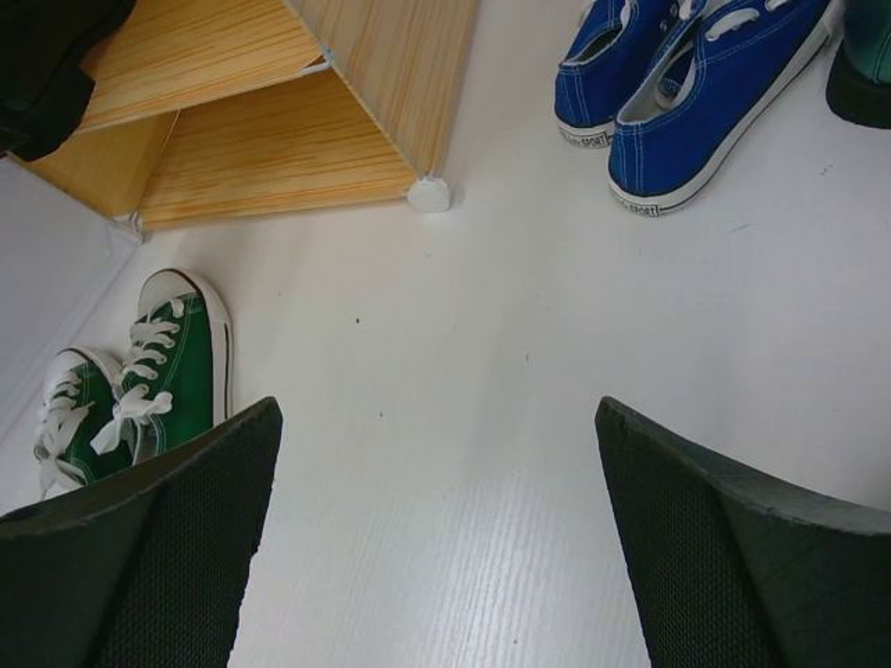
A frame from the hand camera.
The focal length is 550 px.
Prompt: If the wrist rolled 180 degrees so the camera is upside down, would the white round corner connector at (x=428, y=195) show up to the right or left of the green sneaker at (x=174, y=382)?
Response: Left

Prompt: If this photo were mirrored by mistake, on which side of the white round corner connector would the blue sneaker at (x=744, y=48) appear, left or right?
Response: Left

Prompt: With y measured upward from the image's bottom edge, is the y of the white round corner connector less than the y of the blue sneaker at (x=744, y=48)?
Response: Yes

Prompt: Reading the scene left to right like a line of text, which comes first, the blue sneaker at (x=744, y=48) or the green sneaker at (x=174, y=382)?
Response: The green sneaker

